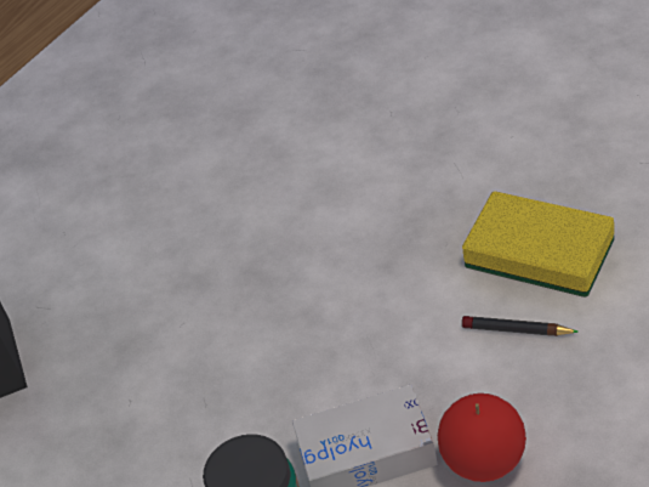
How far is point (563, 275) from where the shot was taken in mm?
1088

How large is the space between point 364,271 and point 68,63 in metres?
0.47

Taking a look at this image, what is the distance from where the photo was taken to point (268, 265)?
3.881 feet

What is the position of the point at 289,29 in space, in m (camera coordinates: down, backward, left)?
(-0.225, -1.414, 0.037)

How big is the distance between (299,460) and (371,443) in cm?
7.0

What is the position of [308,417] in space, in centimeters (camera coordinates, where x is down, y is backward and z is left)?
(13.3, -102.2, 1.2)

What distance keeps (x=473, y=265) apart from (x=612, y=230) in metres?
0.12

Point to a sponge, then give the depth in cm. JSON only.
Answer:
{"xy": [539, 243], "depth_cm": 111.0}

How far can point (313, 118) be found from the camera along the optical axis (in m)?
1.31

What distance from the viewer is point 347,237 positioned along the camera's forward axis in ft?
3.90

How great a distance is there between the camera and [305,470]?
1.03 metres

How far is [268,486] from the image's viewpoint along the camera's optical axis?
2.860ft

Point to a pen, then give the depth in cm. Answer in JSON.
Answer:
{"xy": [514, 326], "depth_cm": 107.7}

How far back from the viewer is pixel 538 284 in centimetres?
111.2

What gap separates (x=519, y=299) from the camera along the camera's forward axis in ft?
3.63
